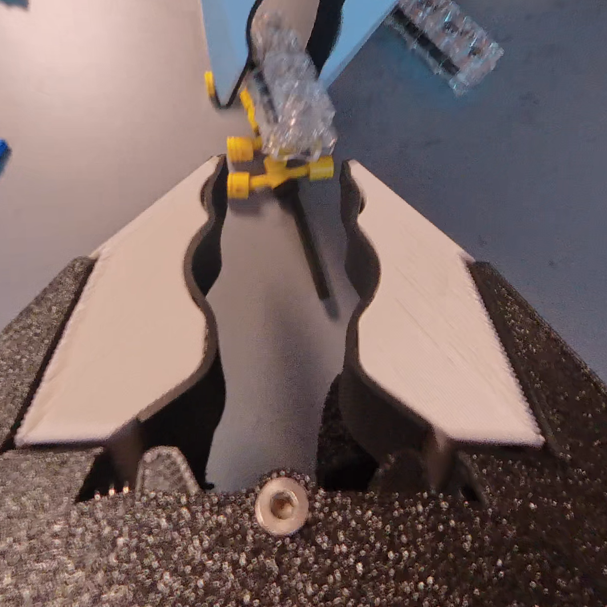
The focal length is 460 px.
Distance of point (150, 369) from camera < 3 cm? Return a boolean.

false

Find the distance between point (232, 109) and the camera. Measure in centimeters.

18.4 cm

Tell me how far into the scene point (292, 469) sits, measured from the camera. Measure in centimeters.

17.2 cm

